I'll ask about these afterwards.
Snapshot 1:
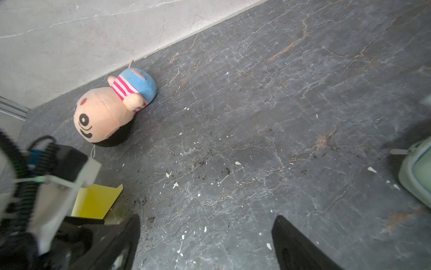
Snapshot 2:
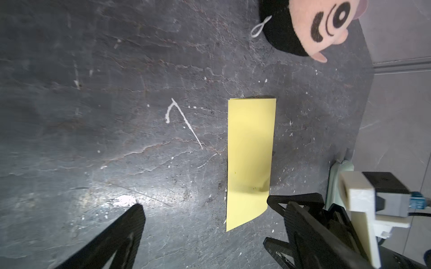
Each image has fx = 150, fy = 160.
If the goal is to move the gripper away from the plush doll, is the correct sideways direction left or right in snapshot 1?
right
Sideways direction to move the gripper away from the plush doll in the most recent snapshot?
left
